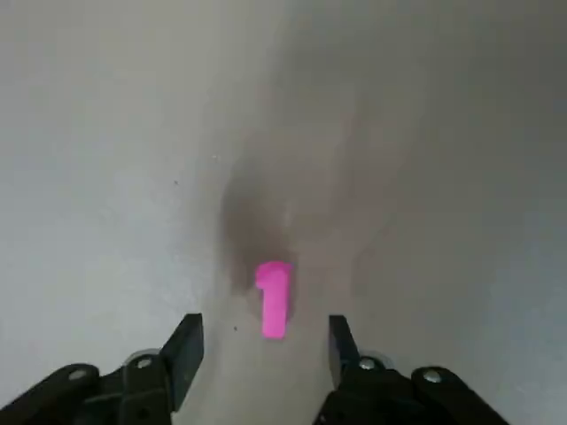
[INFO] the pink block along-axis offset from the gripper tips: 16 millimeters
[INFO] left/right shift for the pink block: right by 2 millimeters
